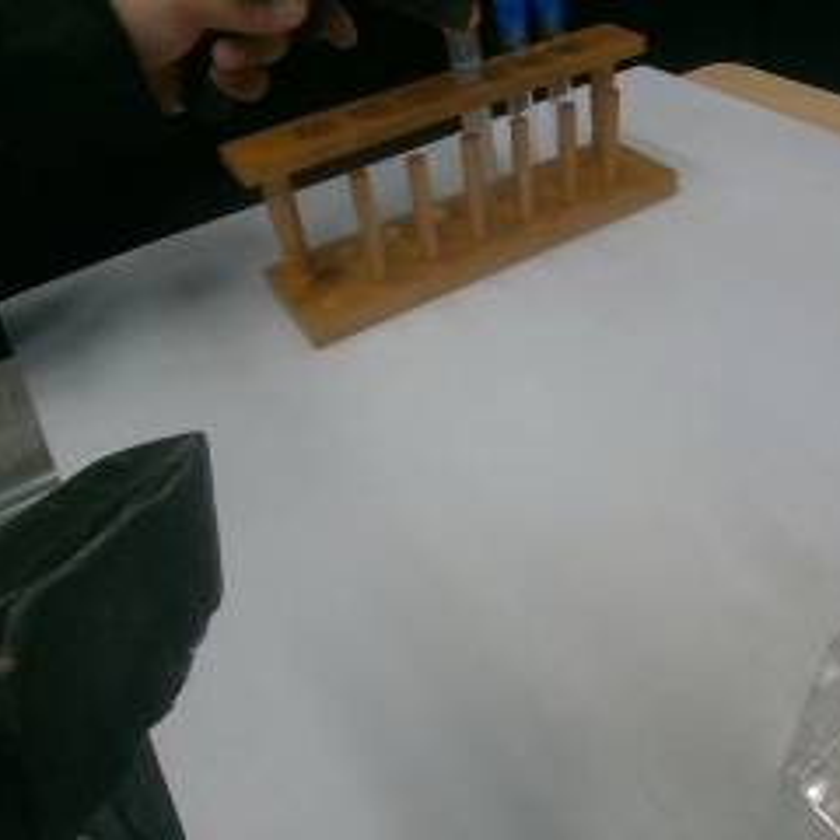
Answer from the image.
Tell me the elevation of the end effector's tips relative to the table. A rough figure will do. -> 0.14 metres.
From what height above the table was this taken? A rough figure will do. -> 0.23 metres.
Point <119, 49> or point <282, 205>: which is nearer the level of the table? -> Point <282, 205>.
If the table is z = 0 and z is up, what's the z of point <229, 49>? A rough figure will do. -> 0.12 metres.
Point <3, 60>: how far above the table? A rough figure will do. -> 0.13 metres.
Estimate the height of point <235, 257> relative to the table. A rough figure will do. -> 0.00 metres.
